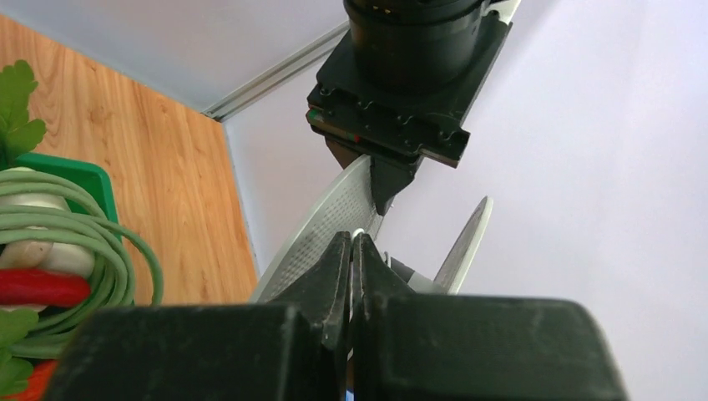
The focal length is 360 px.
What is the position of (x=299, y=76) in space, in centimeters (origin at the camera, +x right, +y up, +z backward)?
(-10.8, 25.8, -75.6)

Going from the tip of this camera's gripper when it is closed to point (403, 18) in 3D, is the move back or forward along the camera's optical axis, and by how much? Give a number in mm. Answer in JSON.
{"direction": "back", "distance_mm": 24}

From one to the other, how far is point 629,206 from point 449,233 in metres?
0.253

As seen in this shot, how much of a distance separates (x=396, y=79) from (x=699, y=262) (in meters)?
0.552

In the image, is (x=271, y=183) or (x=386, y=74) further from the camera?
(x=271, y=183)

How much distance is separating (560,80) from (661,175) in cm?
19.6

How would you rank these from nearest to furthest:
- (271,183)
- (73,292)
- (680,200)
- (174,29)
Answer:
1. (73,292)
2. (680,200)
3. (174,29)
4. (271,183)

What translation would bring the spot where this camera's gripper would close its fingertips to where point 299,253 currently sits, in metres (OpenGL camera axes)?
(-0.016, -0.005, -0.003)

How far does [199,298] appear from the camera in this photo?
53.7cm

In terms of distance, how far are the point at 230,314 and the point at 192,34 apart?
705 millimetres

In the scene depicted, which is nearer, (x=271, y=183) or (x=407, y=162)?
(x=407, y=162)

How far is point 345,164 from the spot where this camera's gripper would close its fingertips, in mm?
63

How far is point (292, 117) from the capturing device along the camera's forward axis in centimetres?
74.6

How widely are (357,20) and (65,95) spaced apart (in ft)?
1.699

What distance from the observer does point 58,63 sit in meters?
0.487

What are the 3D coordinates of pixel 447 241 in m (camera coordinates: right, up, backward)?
(0.159, -0.070, -0.590)

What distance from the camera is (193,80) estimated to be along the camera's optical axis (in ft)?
2.340

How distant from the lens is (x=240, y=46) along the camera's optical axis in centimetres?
67.6

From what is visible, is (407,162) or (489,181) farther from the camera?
(489,181)

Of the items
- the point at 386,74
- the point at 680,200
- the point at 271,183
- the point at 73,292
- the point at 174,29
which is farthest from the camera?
the point at 271,183

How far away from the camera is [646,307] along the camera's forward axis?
0.479m

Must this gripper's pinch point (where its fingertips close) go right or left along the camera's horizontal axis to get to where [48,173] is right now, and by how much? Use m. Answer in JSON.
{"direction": "left", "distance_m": 0.278}

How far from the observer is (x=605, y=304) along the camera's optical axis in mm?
495

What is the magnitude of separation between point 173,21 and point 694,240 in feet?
2.727

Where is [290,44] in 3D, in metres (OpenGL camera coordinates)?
(-0.119, 0.308, -0.714)

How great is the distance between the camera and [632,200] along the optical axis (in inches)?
19.77

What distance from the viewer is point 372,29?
13.5 centimetres
